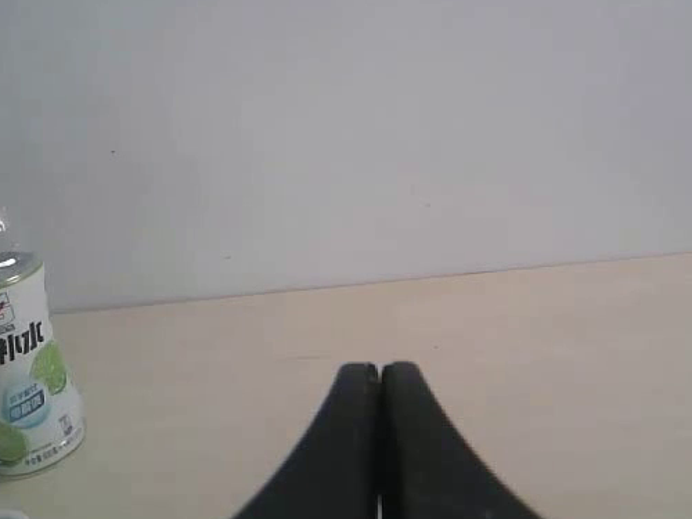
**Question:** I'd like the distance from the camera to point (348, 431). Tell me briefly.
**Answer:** That's 9.3 centimeters.

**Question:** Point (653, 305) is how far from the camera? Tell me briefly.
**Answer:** About 62.5 centimeters from the camera.

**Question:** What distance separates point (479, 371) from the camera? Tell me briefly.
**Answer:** Depth: 55.1 centimeters.

